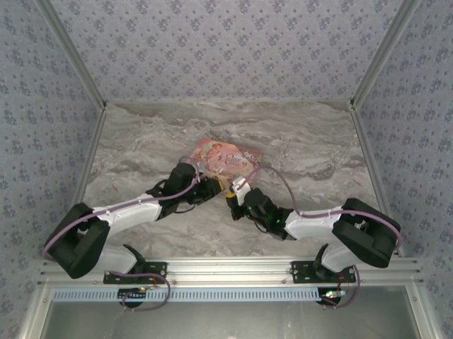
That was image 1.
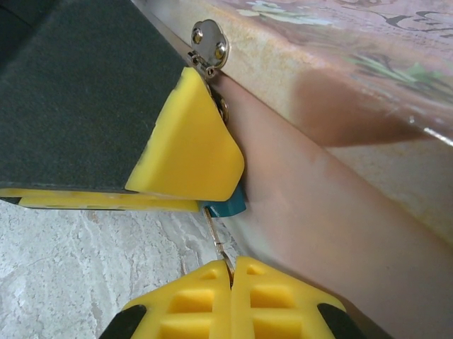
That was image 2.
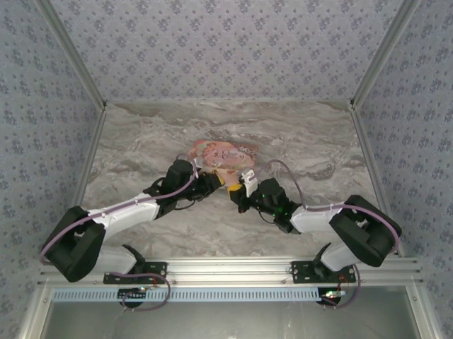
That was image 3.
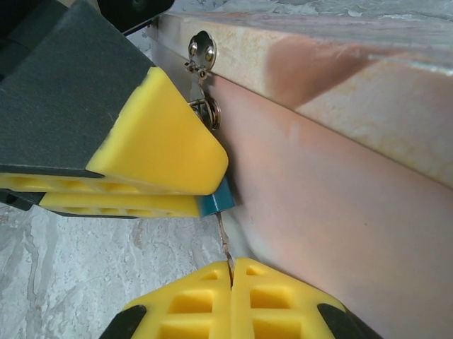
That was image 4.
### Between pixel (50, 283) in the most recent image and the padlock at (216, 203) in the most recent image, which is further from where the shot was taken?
Pixel (50, 283) in the most recent image

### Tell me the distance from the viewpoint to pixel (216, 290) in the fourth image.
7.1 cm

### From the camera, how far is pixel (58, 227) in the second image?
20.8 cm

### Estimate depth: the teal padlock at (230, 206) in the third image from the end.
9.3 cm

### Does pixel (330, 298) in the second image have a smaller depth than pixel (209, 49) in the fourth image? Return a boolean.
True

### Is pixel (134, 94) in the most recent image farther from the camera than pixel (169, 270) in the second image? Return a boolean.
False

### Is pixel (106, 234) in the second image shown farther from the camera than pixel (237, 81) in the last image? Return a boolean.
True

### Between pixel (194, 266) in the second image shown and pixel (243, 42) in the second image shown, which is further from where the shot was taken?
Pixel (194, 266) in the second image shown

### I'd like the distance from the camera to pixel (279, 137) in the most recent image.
7.5 cm

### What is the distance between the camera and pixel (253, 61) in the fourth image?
7.7 cm

